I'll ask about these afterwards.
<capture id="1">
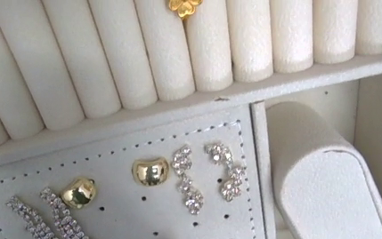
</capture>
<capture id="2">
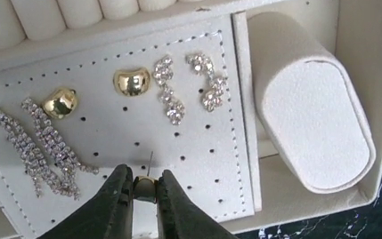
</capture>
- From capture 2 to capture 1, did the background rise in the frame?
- No.
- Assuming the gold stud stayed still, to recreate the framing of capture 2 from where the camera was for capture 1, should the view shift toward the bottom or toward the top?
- Toward the bottom.
